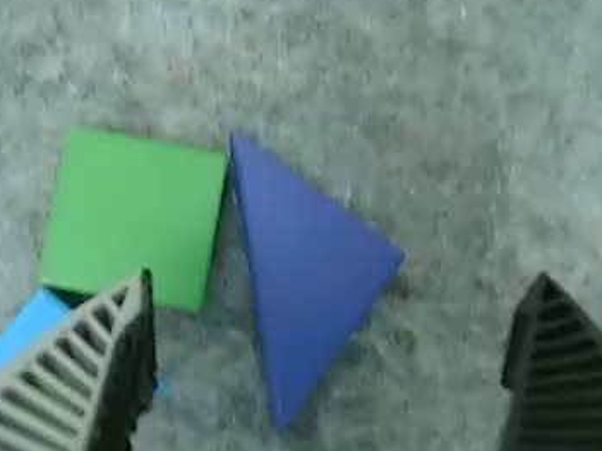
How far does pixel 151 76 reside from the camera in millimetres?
181

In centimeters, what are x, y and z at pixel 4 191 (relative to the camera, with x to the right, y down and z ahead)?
(-6.5, -0.7, 16.5)

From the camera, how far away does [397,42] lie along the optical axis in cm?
20.0

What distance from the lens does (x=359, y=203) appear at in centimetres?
18.6

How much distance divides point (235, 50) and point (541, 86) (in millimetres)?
81

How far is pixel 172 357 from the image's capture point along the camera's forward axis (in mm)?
167

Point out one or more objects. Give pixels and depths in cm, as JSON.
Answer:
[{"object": "dark blue triangle", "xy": [304, 264], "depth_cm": 17.0}]

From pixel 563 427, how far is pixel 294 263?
80 mm

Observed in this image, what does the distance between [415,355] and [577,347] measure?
0.230ft

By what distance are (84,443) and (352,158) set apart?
0.113 meters

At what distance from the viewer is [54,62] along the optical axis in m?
0.176

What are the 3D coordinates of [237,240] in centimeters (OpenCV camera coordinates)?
(-1.4, 0.4, 17.6)

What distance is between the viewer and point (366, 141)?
7.51 inches

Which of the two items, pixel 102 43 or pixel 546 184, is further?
pixel 546 184

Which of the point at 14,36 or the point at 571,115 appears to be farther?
the point at 571,115

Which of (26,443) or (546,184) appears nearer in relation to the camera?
(26,443)

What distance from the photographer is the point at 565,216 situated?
0.654ft

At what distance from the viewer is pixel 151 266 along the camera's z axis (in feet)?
0.525
